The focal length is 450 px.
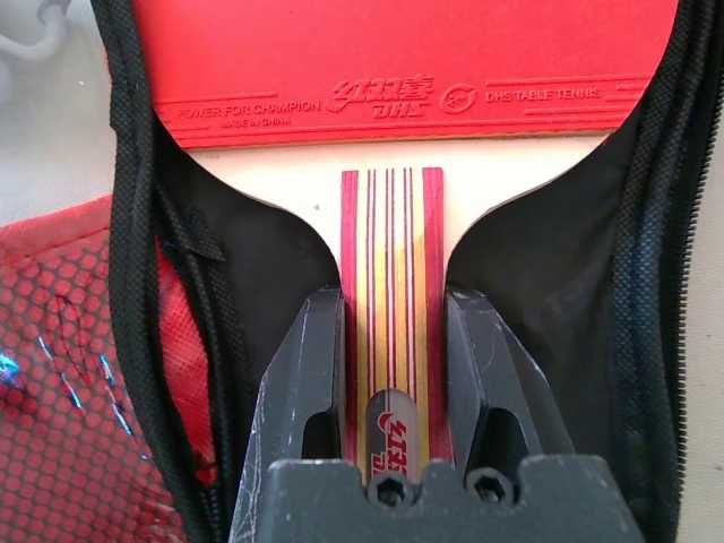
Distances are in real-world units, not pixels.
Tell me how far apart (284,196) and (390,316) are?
0.041m

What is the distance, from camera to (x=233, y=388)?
0.396ft

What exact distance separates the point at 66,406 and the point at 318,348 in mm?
88

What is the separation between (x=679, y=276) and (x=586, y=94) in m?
0.055

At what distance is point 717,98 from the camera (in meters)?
0.118

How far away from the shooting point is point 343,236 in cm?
11.0

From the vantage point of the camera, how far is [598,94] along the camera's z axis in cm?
10.7

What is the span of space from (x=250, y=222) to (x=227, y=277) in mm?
17

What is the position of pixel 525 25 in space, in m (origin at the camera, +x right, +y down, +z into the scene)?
(0.042, -0.061, 0.110)

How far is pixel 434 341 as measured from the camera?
10.7 centimetres

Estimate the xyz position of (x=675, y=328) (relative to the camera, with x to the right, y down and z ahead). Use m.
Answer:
(0.085, 0.015, 0.118)

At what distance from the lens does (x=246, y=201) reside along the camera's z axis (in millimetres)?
127

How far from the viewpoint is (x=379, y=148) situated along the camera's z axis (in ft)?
0.374

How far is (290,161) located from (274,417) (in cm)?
6.8

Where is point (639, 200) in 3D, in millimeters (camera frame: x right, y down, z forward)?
(78, -19, 121)

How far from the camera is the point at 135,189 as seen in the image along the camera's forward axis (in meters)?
0.117

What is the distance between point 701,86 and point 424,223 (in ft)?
0.286

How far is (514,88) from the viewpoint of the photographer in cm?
11.0
